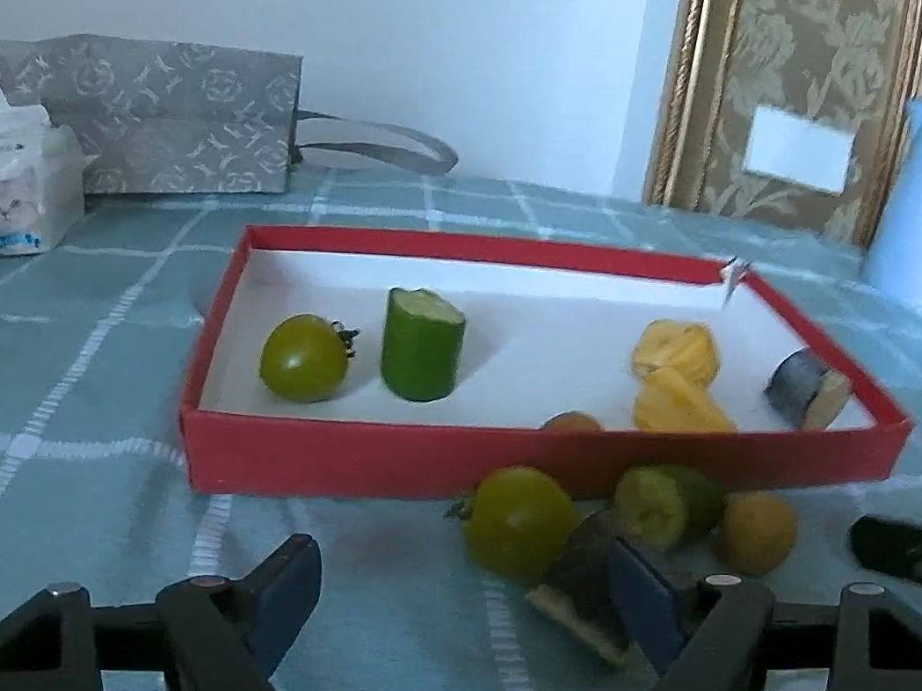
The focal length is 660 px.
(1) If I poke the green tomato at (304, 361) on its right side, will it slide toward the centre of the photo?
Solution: No.
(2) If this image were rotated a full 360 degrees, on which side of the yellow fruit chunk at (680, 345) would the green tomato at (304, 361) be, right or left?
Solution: Left.
